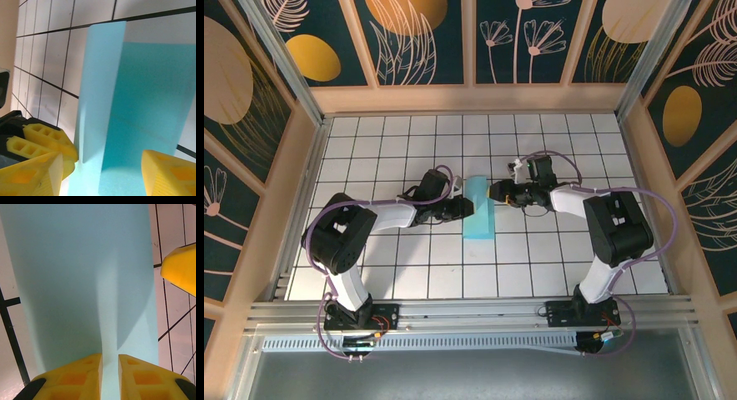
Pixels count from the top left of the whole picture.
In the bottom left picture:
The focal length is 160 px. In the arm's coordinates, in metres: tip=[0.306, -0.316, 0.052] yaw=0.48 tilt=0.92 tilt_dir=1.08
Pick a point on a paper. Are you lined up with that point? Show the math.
Paper: pixel (79, 277)
Going straight down, the gripper lands at: (70, 348)
Error right in the picture ≈ 0.007 m
Error up in the picture ≈ 0.054 m
Picture right, in the arm's axes = (cos(yaw), sin(yaw)) = (cos(0.48), sin(0.48)) = (0.887, 0.462)
Picture up, in the arm's axes = (-sin(yaw), cos(yaw)) = (-0.462, 0.887)
Move = error right * picture right + error up * picture up = 0.007 * (0.887, 0.462) + 0.054 * (-0.462, 0.887) = (-0.019, 0.051) m
New position = tip + move = (0.306, -0.316) + (-0.019, 0.051) = (0.287, -0.265) m
Length of the move = sqrt((-0.019)^2 + 0.051^2) = 0.054 m
Lined up (within 0.02 m)? 0.054 >= 0.02, so no
